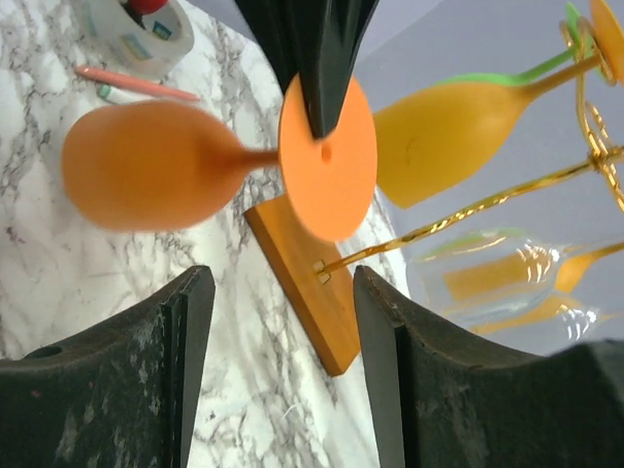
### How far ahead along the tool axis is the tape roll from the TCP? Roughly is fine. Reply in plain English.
31 centimeters more.

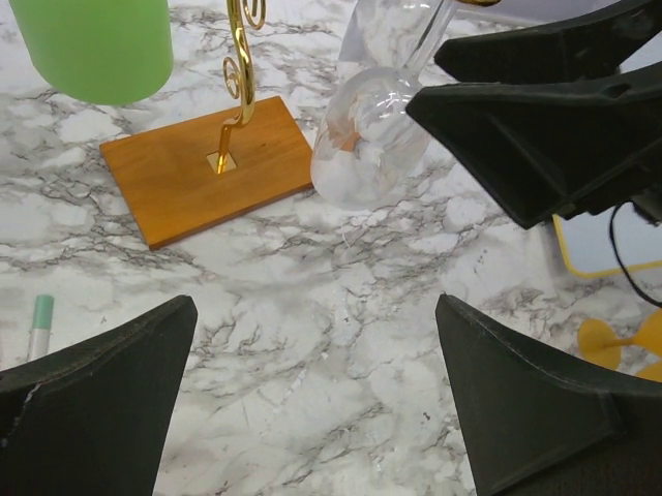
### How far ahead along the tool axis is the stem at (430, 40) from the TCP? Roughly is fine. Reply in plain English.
22 centimeters more.

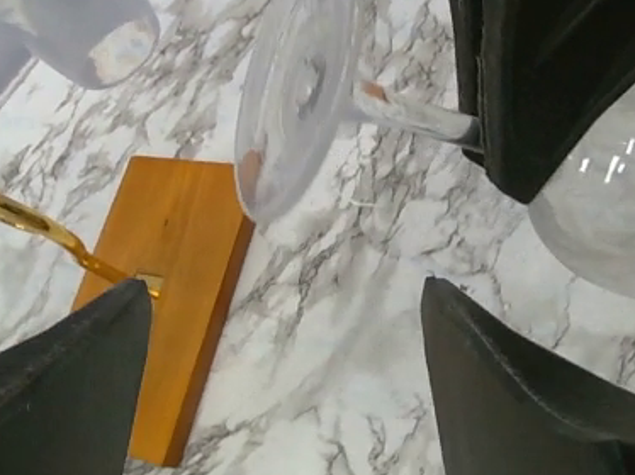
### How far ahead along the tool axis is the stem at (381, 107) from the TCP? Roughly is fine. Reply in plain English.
4 centimeters more.

